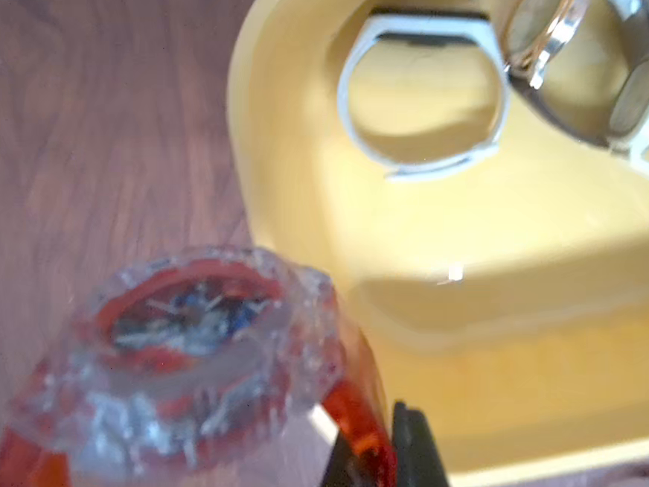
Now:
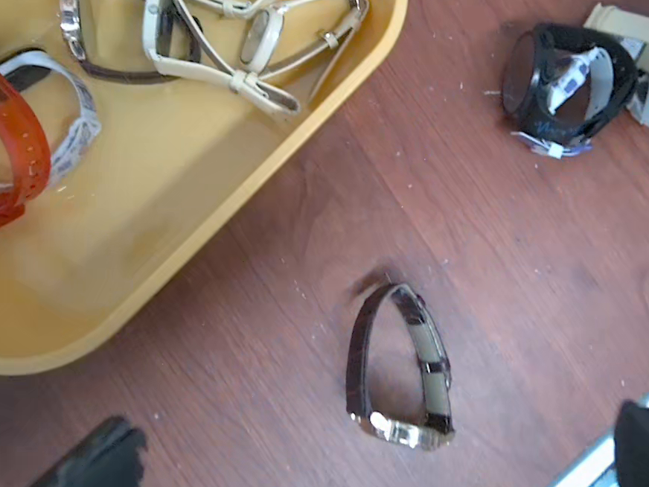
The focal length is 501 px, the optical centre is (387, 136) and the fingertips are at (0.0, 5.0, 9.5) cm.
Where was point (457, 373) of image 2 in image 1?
out of view
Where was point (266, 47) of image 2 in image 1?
out of view
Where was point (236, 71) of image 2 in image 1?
out of view
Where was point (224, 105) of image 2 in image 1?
out of view
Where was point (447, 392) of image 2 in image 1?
out of view
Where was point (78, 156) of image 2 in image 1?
[458, 170]
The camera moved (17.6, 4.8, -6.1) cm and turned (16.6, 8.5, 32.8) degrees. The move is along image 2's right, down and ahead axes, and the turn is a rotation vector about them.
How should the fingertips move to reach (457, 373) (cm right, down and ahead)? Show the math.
In image 1: out of view, so can't triangulate
Depth by eye ≈ 26.5 cm
Right of the camera ≈ 3.8 cm
Down from the camera ≈ 11.7 cm
Offset = (right, down, depth) − fingertips = (3.8, 11.7, 26.5) − (0.0, 5.0, 9.5) = (3.8, 6.7, 17.0) cm
Between the fingers? no
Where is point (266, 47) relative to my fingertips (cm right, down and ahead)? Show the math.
In image 1: out of view, so can't triangulate
Depth by eye ≈ 25.6 cm
Right of the camera ≈ -6.2 cm
Down from the camera ≈ -4.3 cm
Offset = (right, down, depth) − fingertips = (-6.2, -4.3, 25.6) − (0.0, 5.0, 9.5) = (-6.2, -9.3, 16.1) cm
Between the fingers? no
